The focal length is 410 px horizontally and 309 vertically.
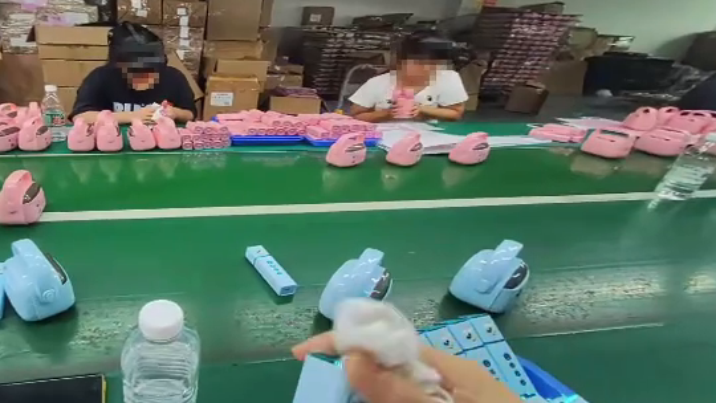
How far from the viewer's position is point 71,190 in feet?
3.765

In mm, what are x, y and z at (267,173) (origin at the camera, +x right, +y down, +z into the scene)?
(-302, -123, 1437)

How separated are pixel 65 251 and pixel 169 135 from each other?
600 millimetres

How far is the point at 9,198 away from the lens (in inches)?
22.75

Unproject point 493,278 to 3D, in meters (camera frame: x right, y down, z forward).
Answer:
(0.168, 0.138, 0.717)

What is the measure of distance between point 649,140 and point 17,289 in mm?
2232

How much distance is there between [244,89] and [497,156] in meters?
2.414

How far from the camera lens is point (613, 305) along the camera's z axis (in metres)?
0.878

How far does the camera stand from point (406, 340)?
0.743 feet

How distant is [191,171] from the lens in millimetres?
1265

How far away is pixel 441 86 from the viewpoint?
79.62 inches

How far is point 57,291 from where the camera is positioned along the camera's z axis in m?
0.450

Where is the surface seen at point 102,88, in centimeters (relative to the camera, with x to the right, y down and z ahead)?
(-89.8, -54.9, 126.5)

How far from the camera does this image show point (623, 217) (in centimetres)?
156.6

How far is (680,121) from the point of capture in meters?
2.497
